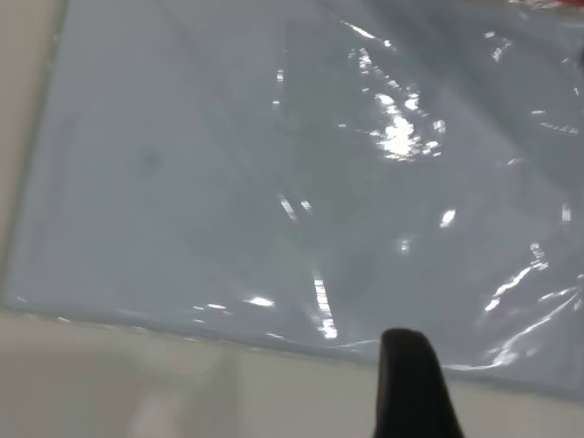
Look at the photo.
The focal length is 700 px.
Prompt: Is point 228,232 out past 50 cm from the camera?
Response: No.

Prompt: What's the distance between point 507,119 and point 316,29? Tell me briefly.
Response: Around 11.6 cm, point to point.

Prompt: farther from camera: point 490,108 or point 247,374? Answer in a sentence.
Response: Point 490,108 is the more distant one.

